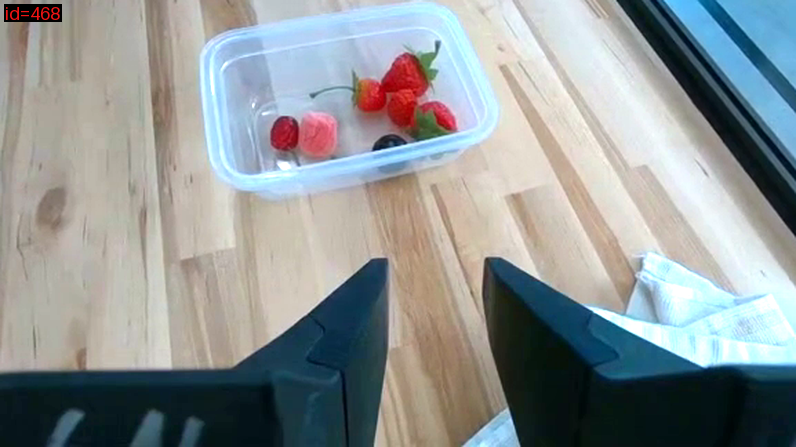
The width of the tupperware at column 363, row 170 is one hundred twenty-one millimetres.
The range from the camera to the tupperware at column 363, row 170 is two hundred sixty-seven millimetres.
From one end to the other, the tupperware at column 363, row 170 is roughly one hundred eighty-one millimetres.
